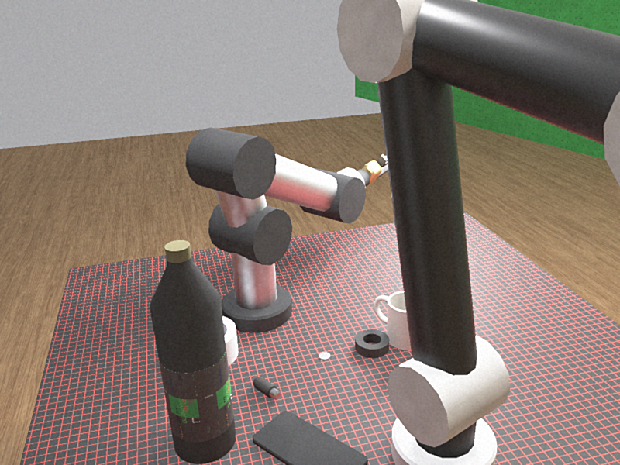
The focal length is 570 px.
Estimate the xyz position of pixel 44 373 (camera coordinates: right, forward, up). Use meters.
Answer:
(-0.451, 0.965, -0.239)

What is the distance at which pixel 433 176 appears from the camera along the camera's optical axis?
0.620 meters

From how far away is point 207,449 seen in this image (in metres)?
0.765

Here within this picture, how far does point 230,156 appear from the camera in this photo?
2.916 ft

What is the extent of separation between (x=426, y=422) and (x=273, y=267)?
45.3cm

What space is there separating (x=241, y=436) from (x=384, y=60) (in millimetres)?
556

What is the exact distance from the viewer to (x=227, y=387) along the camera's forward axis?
762mm

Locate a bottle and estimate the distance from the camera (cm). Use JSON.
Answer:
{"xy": [193, 359], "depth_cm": 70.3}

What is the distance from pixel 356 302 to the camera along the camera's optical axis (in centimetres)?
113.7

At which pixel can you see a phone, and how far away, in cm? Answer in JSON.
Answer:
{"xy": [304, 443], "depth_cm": 79.1}

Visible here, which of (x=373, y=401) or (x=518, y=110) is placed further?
(x=373, y=401)

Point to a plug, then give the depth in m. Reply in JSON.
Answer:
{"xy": [266, 387], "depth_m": 0.885}

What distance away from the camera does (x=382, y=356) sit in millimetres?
976

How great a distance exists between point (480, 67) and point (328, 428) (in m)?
0.554

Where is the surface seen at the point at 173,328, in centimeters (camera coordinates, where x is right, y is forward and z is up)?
(-16.5, 68.3, -11.6)

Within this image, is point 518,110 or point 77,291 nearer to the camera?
point 518,110

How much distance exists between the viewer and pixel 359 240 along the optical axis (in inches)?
54.98

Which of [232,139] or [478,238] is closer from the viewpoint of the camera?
[232,139]

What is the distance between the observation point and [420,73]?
0.593 m

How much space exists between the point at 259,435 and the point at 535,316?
579 millimetres
